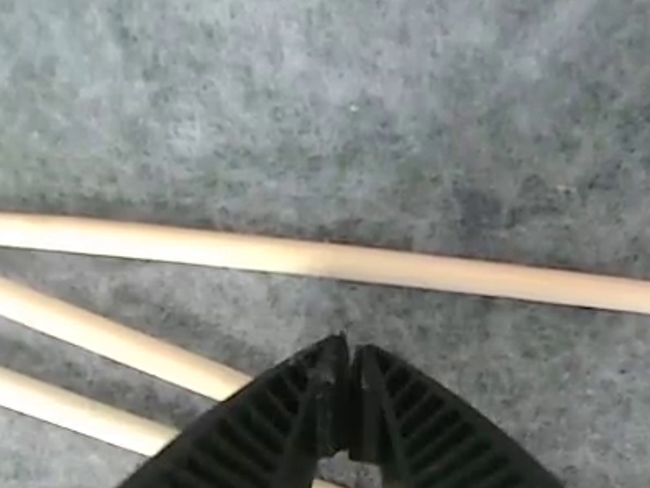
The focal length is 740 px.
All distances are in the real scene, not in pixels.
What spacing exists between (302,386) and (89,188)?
48mm

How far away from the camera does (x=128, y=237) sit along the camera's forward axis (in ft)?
0.404

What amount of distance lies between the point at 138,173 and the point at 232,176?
0.015 m

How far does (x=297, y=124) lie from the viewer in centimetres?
12.1

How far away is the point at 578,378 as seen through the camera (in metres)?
0.127

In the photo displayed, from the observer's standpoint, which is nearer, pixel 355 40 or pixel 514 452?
pixel 514 452

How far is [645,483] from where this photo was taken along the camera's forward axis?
0.131 meters

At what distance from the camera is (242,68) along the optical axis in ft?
0.392

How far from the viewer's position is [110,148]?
0.123 metres

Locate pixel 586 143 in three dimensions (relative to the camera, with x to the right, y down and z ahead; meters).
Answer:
(0.043, -0.016, 0.117)

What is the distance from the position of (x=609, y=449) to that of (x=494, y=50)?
74 millimetres

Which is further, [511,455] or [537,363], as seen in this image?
[537,363]

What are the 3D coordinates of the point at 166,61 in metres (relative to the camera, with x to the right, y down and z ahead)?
(-0.025, -0.029, 0.120)

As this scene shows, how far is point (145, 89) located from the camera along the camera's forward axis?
121 millimetres

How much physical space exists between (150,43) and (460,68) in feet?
0.160

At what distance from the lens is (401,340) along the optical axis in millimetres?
126

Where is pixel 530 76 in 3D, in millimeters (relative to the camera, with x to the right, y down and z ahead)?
(33, -27, 116)

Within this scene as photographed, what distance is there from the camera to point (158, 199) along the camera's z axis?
0.125 metres

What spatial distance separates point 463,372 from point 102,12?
8.2cm

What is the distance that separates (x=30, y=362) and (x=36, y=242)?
22 mm

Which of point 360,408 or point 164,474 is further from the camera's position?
point 360,408
